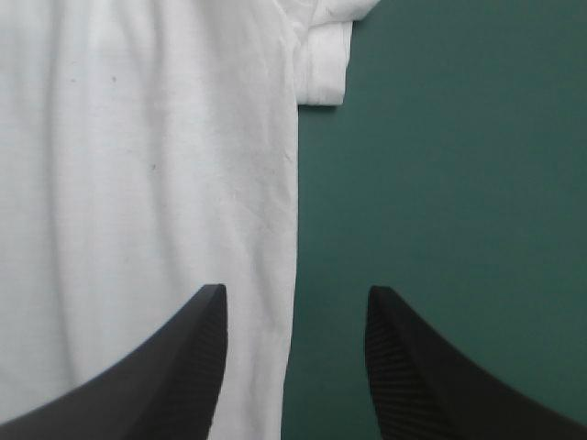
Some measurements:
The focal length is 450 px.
Question: What's the straight-line gap from fingertip to the teal-green cover at pixel [459, 183]?
A) 17.5 centimeters B) 29.4 centimeters
Answer: A

